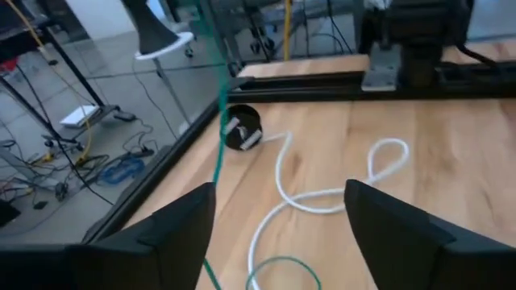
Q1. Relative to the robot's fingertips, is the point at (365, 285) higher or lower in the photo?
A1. lower

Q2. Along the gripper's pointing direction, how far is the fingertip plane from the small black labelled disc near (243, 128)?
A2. 11.5 inches

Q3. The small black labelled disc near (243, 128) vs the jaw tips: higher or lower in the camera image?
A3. higher

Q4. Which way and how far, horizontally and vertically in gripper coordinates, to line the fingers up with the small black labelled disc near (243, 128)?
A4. left by 1.5 inches, down by 2.2 inches

